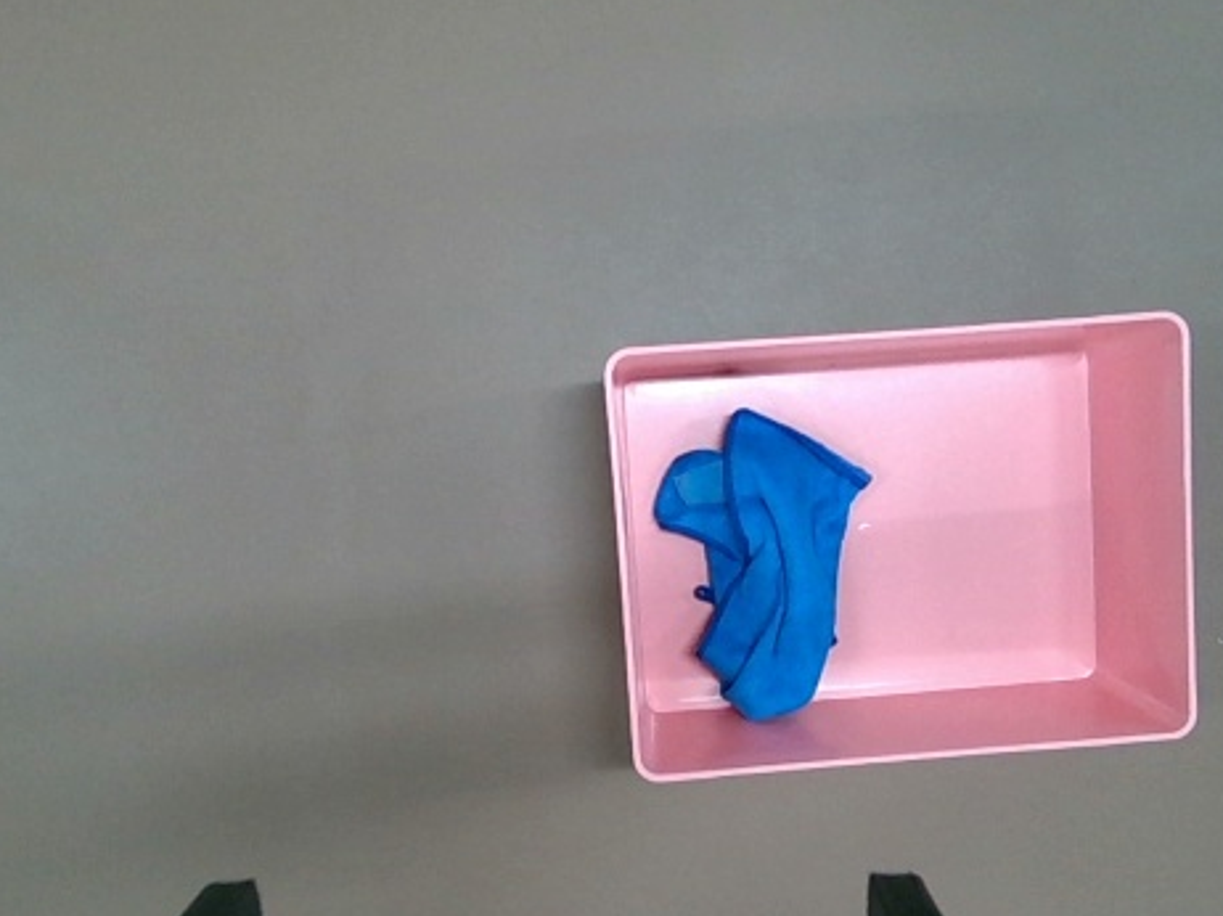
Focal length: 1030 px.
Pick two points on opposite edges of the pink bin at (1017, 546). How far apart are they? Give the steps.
Actual size ~ 33.0 cm
Opposite edges: (620, 566), (1188, 528)
Size in pixels = sqrt((1188 - 620)**2 + (566 - 528)**2) = 569 px
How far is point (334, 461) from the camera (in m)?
0.646
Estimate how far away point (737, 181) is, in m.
0.634
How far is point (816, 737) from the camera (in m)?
0.611
